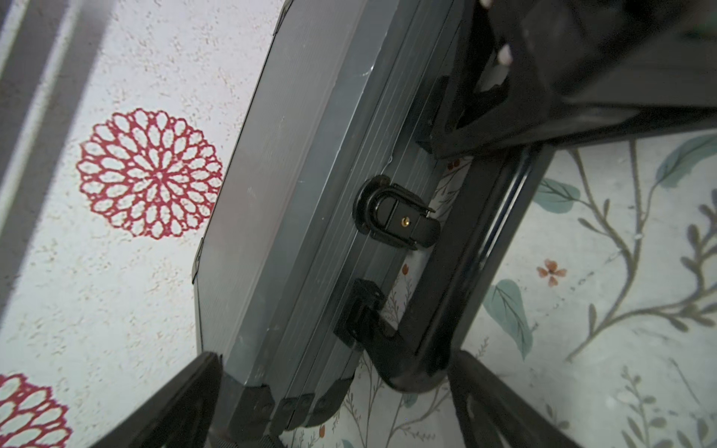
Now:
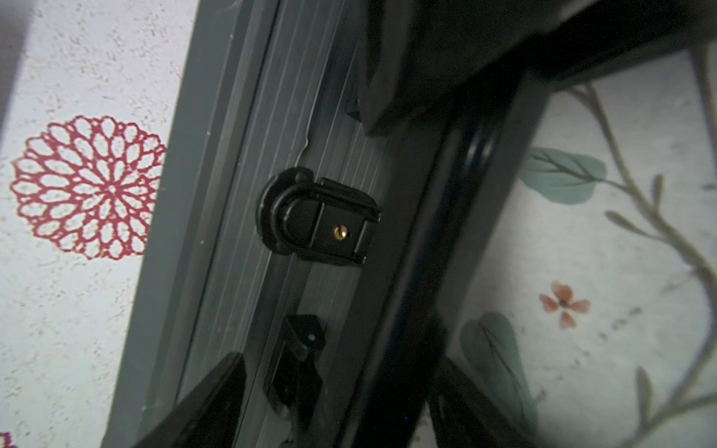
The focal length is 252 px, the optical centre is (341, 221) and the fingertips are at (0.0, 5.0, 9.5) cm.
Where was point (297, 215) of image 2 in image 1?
[382, 206]
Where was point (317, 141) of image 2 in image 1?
[398, 157]
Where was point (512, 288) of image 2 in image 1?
[519, 264]
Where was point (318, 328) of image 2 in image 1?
[378, 289]
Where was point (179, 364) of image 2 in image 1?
[292, 302]
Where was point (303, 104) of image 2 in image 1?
[392, 134]
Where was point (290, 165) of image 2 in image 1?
[378, 173]
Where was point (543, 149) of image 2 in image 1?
[544, 179]
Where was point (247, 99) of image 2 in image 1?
[363, 129]
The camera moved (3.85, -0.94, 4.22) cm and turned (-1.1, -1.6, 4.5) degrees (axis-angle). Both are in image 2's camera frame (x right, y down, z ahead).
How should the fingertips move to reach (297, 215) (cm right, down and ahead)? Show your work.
In image 1: (382, 206)
Lens distortion: small
With the camera's turn undone = (382, 206) rotated by (1.1, 1.6, -4.5) degrees = (388, 198)
Parallax in x = 388 - 297 = 91 px
Pixels from centre = 388 - 341 = 47 px
Depth = (focal length * move right - pixels from centre * move ahead) / parallax = (252 * 3.85 - 47 * 4.22) / 91 = (970.2 - 198.34) / 91 = 771.86 / 91 = 8.5 cm
Right of the camera = (x - centre x) * depth / focal length = (297 - 341) * 8.5 / 252 = -1.5 cm
Down from the camera = (y - centre y) * depth / focal length = (215 - 221) * 8.5 / 252 = -0.2 cm
Offset = (right, down, depth) - fingertips = (-1.5, -0.2, 8.5) - (0.0, 5.0, 9.5) = (-1.5, -5.2, -1.0) cm
Would the fingertips close on that exact spot? no
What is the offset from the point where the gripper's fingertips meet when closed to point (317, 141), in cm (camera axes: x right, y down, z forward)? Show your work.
In image 1: (398, 157)
Lens distortion: small
With the camera's turn undone = (398, 157) rotated by (1.1, 1.6, -4.5) degrees = (400, 147)
Parallax in x = 400 - 317 = 83 px
Pixels from centre = 400 - 341 = 59 px
Depth = (focal length * move right - pixels from centre * move ahead) / parallax = (252 * 3.85 - 59 * 4.22) / 83 = (970.2 - 248.98) / 83 = 721.22 / 83 = 8.7 cm
Right of the camera ≈ -0.8 cm
Down from the camera ≈ -2.6 cm
Offset = (right, down, depth) - fingertips = (-0.8, -2.6, 8.7) - (0.0, 5.0, 9.5) = (-0.8, -7.6, -0.8) cm
Would the fingertips close on that exact spot? no
